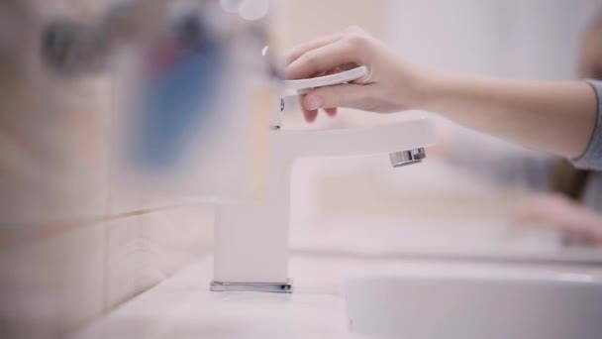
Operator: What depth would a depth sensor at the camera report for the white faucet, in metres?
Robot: ~0.408 meters.
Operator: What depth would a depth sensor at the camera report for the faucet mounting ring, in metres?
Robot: ~0.410 meters.
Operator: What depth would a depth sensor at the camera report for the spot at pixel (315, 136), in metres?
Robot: ~0.399 meters.
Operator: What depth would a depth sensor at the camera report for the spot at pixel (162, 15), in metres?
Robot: ~0.251 meters.
